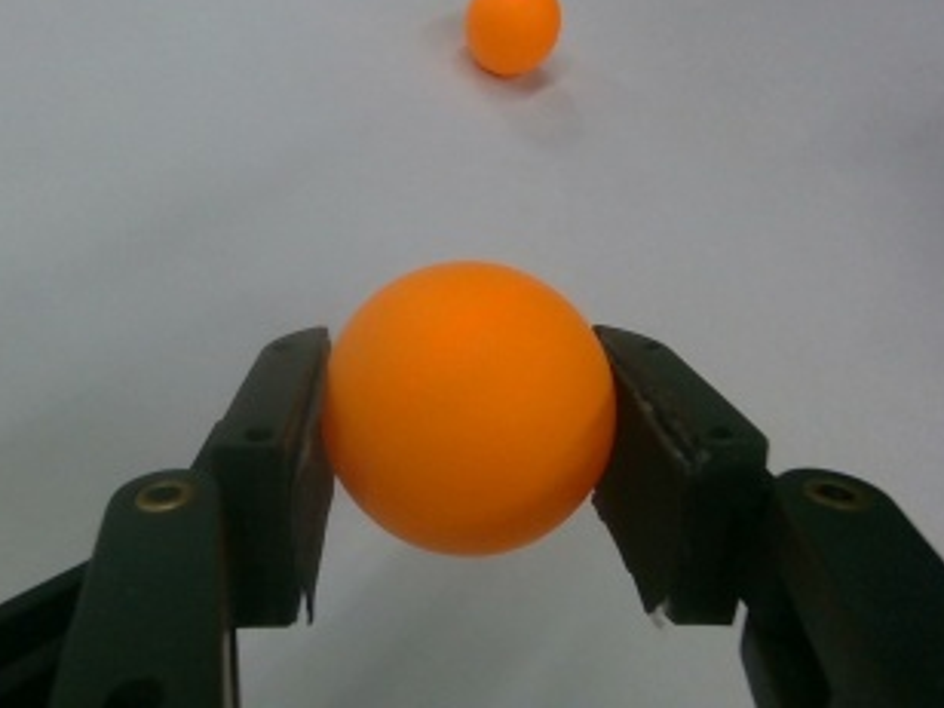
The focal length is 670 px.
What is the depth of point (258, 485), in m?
0.071
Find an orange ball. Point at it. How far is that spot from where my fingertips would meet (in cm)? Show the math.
Where the fingertips would meet: pixel (452, 384), depth: about 11.4 cm
Orange ball: pixel (516, 10), depth: about 26.3 cm
Ahead = object depth - fingertip depth = 26.3 - 11.4 = 14.9 cm
Right of the fingertips: about 3.8 cm
Down from the fingertips: about -13.8 cm
Straight-line distance = sqrt(ahead^2 + right^2 + down^2) = sqrt(14.9^2 + 3.8^2 + (-13.8)^2) = 20.7 cm
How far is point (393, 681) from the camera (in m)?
0.159
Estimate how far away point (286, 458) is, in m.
0.072
